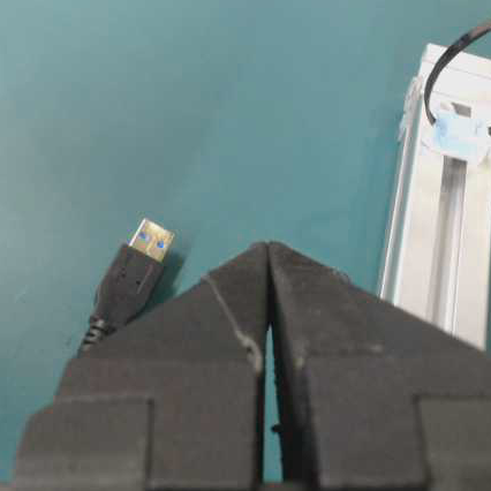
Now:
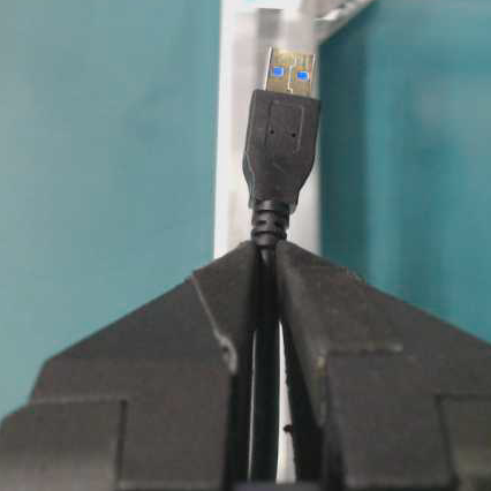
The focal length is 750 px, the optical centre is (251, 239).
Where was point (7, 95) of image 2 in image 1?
[199, 180]
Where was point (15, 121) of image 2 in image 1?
[201, 202]
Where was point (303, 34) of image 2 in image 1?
[483, 185]
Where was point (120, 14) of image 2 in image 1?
[309, 144]
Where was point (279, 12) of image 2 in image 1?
[463, 164]
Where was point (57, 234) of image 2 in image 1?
hidden
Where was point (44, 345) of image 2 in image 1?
hidden
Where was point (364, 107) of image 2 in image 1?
out of view
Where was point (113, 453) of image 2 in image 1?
on the gripper
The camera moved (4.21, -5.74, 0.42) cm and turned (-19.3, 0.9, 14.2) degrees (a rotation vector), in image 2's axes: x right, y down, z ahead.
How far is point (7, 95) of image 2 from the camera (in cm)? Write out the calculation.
In image 1: (199, 180)
Lens distortion: small
With the camera's turn undone = (199, 180) rotated by (19.3, -0.9, -14.2) degrees = (135, -71)
Parallax in y = -71 − 95 = -166 px
Pixels from centre = -71 − 239 = -310 px
Depth = (focal length × move down − pixels from centre × move ahead) / parallax = (750 × (-5.74) − (-310) × 0.42) / (-166) = (-4305 − (-130.2)) / (-166) = -4174.8 / (-166) = 25.1 cm
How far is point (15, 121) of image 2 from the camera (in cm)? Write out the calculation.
In image 1: (201, 202)
Lens distortion: small
With the camera's turn undone = (201, 202) rotated by (19.3, -0.9, -14.2) degrees = (144, -47)
Parallax in y = -47 − 121 = -168 px
Pixels from centre = -47 − 239 = -286 px
Depth = (focal length × move down − pixels from centre × move ahead) / parallax = (750 × (-5.74) − (-286) × 0.42) / (-168) = (-4305 − (-120.12)) / (-168) = -4184.88 / (-168) = 24.9 cm
